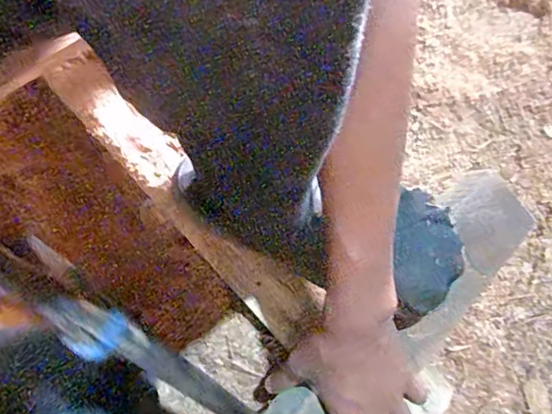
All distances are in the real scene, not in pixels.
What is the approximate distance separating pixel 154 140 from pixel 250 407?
0.273 meters

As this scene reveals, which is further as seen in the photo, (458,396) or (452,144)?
(452,144)

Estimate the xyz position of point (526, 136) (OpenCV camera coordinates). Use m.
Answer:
(0.269, -0.076, 0.554)

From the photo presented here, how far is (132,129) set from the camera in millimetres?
505

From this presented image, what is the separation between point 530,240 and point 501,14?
255 millimetres

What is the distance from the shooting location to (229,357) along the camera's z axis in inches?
19.10

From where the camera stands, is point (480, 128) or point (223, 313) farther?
point (480, 128)

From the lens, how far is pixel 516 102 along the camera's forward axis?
551 millimetres

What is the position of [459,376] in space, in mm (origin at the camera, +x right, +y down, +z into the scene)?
(176, 163, 497)

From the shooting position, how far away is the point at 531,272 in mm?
508

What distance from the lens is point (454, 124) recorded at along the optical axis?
0.552 m

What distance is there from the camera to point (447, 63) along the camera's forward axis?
570mm

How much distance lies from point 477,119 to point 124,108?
1.218 ft

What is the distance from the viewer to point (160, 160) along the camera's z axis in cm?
50.6

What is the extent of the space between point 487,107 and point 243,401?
0.396 m

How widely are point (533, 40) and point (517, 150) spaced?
0.123 metres

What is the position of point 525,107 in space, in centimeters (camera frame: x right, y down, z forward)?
(26.5, -10.7, 55.1)

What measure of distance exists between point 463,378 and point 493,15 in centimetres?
39.4

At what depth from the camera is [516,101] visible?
55.1 centimetres

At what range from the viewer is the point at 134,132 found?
0.504m

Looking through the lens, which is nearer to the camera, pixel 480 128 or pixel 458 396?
pixel 458 396
